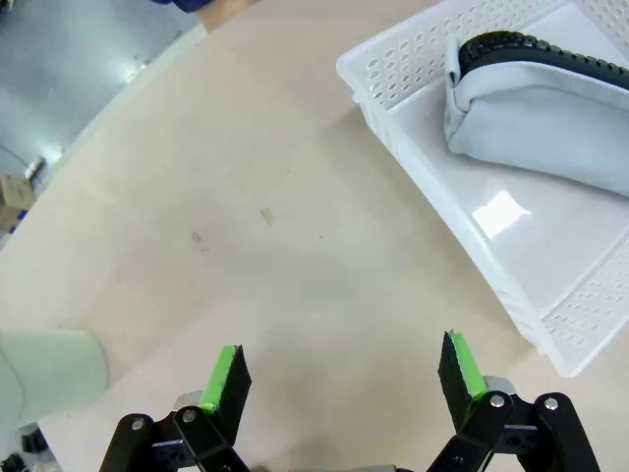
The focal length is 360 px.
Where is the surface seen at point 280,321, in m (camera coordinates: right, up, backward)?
(-0.024, -0.056, -0.247)

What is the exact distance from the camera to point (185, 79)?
29.4 cm

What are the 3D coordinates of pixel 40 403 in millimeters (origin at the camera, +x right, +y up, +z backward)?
(-201, -119, -186)

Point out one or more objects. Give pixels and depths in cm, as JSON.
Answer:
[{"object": "basket", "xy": [393, 93], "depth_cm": 23.6}, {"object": "pale green cup", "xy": [49, 378], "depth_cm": 19.9}]

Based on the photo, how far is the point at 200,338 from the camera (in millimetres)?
257

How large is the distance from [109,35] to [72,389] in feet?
5.96

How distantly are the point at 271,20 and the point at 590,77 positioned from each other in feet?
0.88

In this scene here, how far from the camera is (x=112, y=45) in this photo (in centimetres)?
140.4

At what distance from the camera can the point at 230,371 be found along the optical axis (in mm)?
115

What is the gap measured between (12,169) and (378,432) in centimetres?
221.9

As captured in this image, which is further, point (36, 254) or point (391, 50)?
point (36, 254)

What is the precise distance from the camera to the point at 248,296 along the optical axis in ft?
0.83

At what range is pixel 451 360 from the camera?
118 millimetres

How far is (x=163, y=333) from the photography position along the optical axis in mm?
264

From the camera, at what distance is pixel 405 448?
0.716 feet

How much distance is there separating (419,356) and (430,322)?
2.5cm

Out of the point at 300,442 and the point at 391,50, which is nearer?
the point at 391,50

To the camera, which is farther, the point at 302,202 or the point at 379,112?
the point at 302,202
